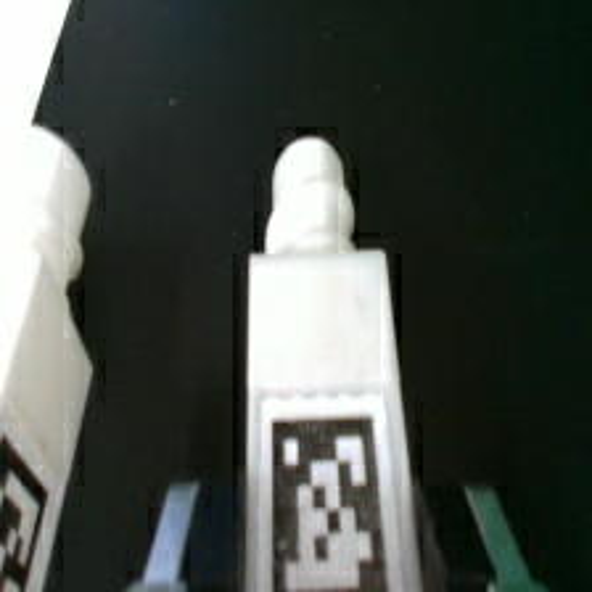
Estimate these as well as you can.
The z-distance from the camera to the spot at (363, 207) is 134 mm.
Of the spot at (492, 157) and the spot at (210, 331), the one sitting further away is the spot at (492, 157).
The camera sees the spot at (109, 109) at a depth of 143 mm.
The estimated depth of the spot at (529, 146) from the camera is 144 mm.
The distance from the camera to the spot at (228, 46) comes out to 156 mm.
The image puts the spot at (371, 159) at a depth of 140 mm.
